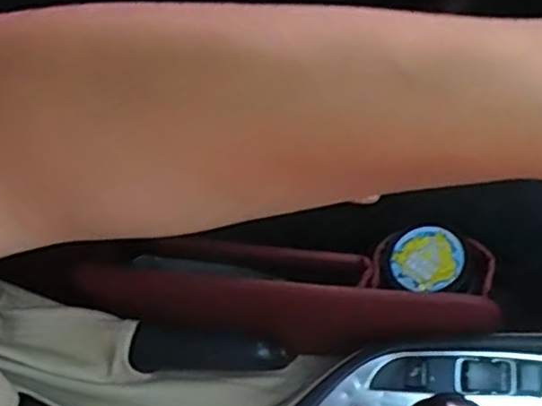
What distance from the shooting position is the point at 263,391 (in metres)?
0.52

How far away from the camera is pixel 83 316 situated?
1.721 ft

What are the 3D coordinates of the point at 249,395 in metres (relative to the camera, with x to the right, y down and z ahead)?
(-0.012, 0.149, 0.520)

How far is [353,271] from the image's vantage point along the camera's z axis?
0.48 metres

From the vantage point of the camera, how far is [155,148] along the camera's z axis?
9.19 inches

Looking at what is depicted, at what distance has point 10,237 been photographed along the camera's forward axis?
10.71 inches

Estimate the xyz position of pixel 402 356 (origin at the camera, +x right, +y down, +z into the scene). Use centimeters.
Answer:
(9.1, 10.6, 44.5)

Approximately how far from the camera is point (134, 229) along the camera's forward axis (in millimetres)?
274

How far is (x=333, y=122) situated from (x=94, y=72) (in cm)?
7.8

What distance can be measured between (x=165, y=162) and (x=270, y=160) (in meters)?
0.03

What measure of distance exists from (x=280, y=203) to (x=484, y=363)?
25.4 centimetres

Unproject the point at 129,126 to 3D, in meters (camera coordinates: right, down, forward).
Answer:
(-0.041, -0.023, 0.232)

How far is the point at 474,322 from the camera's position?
0.43 meters

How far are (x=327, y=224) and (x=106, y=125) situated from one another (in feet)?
0.98

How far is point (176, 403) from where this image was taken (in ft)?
1.73

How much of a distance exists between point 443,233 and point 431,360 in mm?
89

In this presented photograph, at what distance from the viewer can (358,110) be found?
205mm
